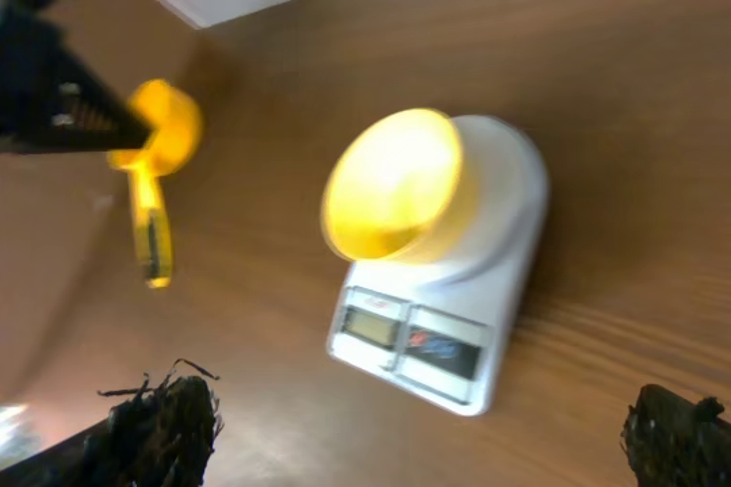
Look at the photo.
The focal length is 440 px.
fingertips to the scale at 425,315, forward component along the gripper's axis only? Measure in cm. Just the number.
20.6

How much lateral travel brings the tool tip in line with the scale at 425,315? Measure in cm.
0.2 to the left

